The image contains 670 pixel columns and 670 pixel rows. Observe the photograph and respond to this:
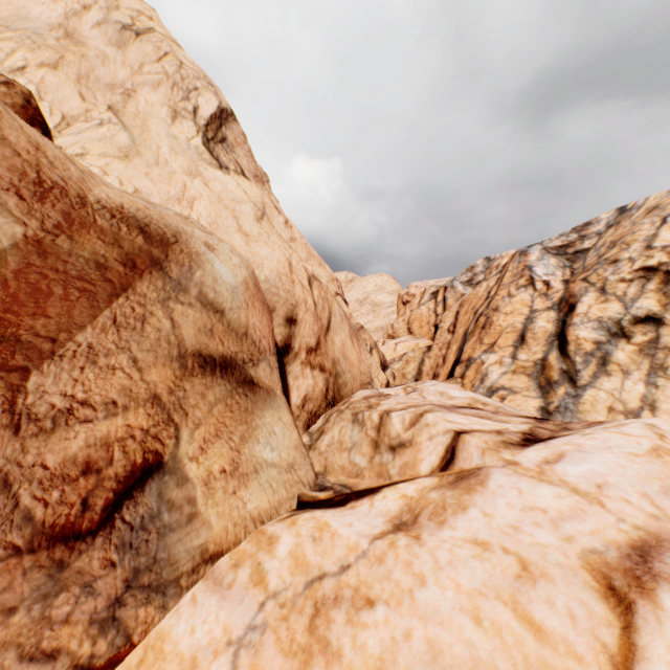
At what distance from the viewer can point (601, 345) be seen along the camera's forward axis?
40.7 ft

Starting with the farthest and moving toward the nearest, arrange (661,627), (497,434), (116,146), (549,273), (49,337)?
(549,273)
(116,146)
(497,434)
(49,337)
(661,627)

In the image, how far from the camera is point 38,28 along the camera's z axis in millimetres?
9641

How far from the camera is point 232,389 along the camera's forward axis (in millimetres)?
5391

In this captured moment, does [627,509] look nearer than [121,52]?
Yes

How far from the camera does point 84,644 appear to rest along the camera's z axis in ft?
9.93

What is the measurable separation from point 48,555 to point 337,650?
2.50 m

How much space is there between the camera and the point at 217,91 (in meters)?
11.5

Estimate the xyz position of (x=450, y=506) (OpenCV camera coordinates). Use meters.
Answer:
(1.24, 1.83, 3.58)

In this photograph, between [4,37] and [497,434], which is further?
[4,37]

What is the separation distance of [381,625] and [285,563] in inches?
53.3

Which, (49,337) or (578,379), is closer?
(49,337)

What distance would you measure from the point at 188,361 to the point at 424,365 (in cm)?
2273

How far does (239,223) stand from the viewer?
9477 mm

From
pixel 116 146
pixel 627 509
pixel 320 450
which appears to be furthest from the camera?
pixel 116 146

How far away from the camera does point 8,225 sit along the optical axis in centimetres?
317

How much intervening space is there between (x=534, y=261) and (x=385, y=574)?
19.0 meters

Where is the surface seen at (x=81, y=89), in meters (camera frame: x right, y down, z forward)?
(-7.05, -6.82, 9.30)

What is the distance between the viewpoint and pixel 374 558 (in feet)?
10.5

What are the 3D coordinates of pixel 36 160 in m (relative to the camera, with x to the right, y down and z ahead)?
(-3.20, -1.86, 3.58)

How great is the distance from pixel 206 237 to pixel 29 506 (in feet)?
13.8

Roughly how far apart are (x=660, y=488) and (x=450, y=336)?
2136 centimetres

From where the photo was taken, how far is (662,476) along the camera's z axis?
3.22 m
